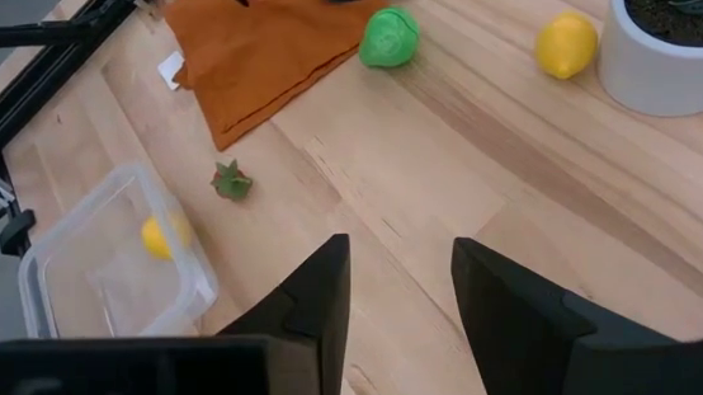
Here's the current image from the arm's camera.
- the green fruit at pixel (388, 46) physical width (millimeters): 48
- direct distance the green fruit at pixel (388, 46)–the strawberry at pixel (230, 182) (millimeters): 194
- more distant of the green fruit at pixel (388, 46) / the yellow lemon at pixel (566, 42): green fruit
